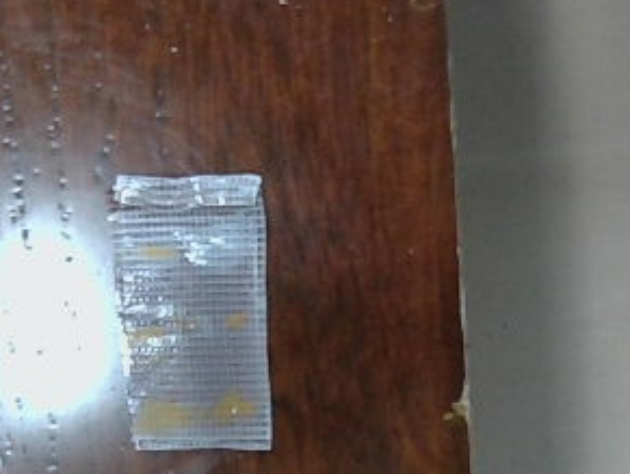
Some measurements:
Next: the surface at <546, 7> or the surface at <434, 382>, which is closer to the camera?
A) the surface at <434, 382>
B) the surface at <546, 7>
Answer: A)
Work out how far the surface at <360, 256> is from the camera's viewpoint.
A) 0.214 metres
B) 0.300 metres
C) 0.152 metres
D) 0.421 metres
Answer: A)
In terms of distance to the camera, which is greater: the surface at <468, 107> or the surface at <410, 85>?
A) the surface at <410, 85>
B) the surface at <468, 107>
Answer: B)
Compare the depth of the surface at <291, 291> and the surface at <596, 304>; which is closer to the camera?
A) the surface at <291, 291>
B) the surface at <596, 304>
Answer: A)
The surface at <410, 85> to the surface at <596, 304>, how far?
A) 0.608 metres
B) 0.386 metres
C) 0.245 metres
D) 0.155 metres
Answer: C)
